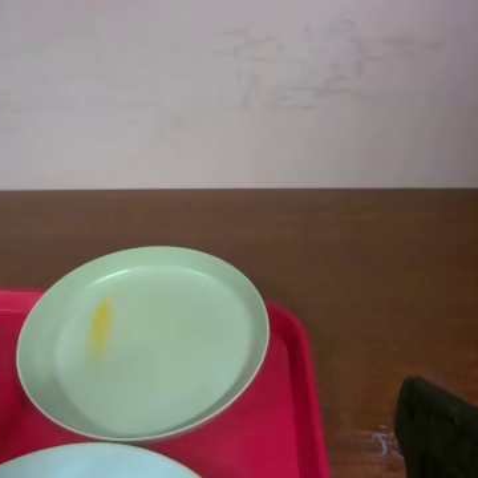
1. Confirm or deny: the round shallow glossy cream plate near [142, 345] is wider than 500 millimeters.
no
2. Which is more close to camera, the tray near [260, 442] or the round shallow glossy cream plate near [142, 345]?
tray
